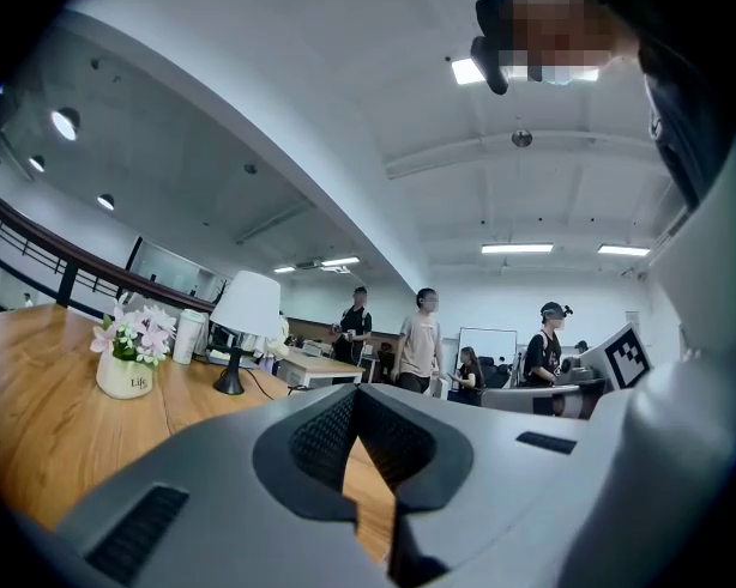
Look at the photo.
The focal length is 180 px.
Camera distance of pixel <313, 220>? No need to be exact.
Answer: 377 cm
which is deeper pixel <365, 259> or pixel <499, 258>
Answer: Pixel <365, 259>
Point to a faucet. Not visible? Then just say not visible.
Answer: not visible
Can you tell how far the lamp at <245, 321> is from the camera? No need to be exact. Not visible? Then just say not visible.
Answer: 41 cm
